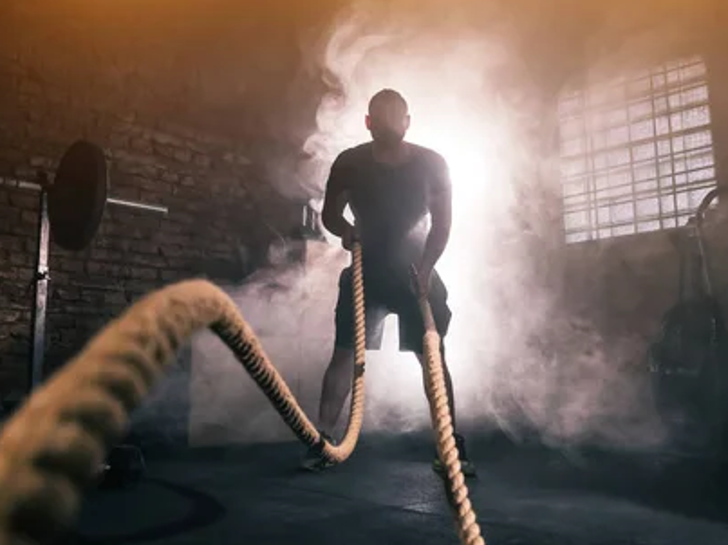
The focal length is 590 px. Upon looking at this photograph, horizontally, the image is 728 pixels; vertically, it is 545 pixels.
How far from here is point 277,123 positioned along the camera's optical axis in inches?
255

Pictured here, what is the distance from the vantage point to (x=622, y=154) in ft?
24.2

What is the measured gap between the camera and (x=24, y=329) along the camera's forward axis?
14.4 feet

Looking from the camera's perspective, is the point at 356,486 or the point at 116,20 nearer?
the point at 356,486

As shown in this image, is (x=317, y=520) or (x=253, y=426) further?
(x=253, y=426)

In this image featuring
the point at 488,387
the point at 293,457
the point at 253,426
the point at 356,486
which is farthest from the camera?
the point at 488,387

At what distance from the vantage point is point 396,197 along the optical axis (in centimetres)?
336

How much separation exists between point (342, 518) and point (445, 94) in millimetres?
5965

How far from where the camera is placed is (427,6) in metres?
7.04

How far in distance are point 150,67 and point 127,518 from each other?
454cm

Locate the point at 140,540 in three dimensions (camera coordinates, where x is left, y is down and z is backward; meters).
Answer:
(0.79, 0.94, -1.99)

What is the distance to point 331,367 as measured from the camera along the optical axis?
3345 mm

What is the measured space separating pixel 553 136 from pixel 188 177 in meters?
4.85

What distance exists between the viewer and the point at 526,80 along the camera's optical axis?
8.01 m

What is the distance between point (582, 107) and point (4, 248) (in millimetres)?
6842

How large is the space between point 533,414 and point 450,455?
4487 mm

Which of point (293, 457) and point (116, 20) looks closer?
point (293, 457)

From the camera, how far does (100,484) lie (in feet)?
9.38

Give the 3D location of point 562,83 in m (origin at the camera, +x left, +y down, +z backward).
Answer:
(-2.58, -2.47, -7.96)

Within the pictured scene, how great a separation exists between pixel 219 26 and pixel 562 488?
215 inches

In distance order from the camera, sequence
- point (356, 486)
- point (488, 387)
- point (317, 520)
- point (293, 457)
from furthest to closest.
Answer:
point (488, 387)
point (293, 457)
point (356, 486)
point (317, 520)

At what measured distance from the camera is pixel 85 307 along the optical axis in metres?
4.81

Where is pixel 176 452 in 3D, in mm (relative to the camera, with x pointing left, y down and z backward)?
(1444, 1378, -4375)
